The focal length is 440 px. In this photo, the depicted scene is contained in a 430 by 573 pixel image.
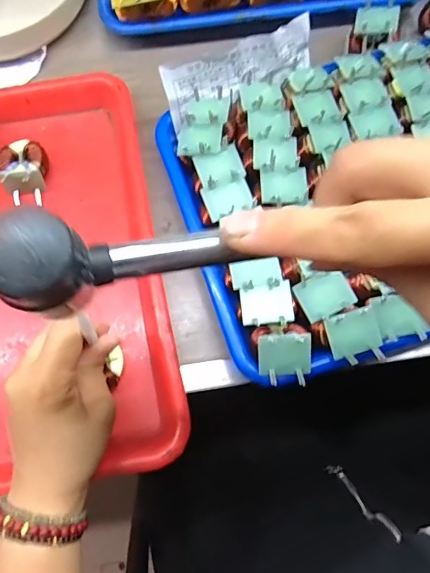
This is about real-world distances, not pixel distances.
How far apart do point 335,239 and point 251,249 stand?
2.6 centimetres

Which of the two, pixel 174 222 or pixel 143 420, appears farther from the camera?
pixel 174 222

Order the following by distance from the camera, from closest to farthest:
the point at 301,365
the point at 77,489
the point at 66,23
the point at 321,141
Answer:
the point at 77,489, the point at 301,365, the point at 321,141, the point at 66,23

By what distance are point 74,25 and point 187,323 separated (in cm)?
31.8

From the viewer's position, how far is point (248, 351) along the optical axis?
326 millimetres

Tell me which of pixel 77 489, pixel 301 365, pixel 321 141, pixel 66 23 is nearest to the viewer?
pixel 77 489

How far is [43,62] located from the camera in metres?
0.41

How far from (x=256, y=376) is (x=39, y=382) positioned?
0.498 feet

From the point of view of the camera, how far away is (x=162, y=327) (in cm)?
32.2

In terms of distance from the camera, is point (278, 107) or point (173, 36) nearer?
point (278, 107)

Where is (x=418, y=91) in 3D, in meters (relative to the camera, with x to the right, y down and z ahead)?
(0.165, -0.161, 0.380)

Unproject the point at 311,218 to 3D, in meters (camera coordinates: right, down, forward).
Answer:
(0.029, -0.021, 0.141)

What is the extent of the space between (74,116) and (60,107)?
16 mm

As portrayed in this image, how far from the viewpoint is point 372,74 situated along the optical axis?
0.38 meters

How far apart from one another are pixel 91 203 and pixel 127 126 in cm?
7.5

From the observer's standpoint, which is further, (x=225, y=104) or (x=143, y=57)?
(x=143, y=57)

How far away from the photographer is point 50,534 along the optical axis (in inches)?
9.28

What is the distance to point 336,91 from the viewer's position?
385 millimetres

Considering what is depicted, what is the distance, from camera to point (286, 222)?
14.3cm

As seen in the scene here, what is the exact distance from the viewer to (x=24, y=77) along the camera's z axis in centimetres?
40.2

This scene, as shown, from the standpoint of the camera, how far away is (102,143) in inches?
15.60

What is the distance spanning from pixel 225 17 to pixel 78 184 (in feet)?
0.71

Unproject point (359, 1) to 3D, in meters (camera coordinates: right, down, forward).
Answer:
(0.129, -0.261, 0.414)
